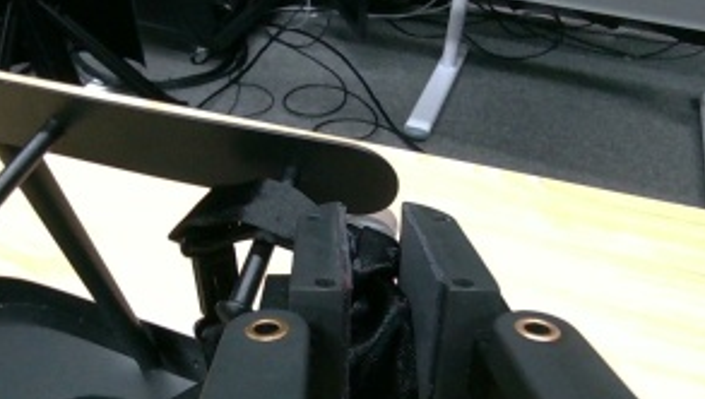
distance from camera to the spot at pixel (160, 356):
10.7 inches
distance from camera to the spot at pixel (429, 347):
3.1 inches
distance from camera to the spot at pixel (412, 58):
67.6 inches
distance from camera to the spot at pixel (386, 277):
4.2 inches
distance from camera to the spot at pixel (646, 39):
70.8 inches
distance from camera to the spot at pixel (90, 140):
5.4 inches
